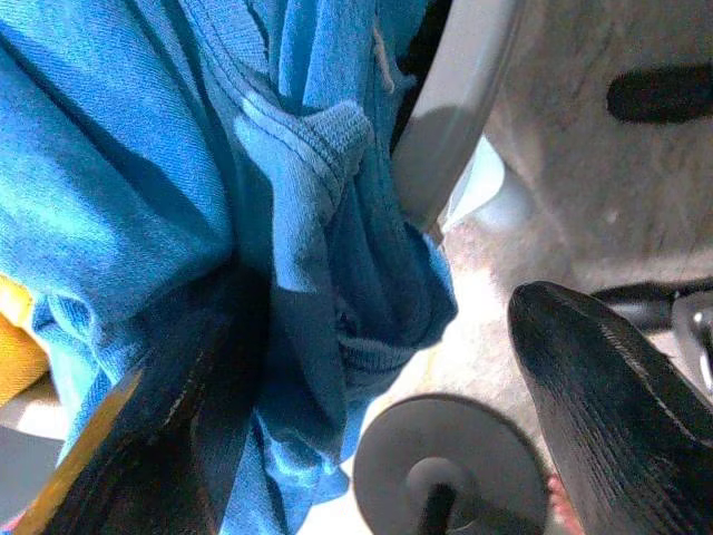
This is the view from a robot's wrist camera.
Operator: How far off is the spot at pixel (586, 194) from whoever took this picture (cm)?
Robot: around 62.3 centimeters
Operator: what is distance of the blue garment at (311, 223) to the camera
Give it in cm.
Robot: around 8.1 centimeters
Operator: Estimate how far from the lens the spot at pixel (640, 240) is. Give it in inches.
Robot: around 23.9 inches
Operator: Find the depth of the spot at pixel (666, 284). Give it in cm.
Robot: around 60.2 centimeters
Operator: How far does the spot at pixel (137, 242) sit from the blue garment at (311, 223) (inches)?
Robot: around 1.2 inches
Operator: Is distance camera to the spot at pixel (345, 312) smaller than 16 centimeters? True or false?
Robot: true
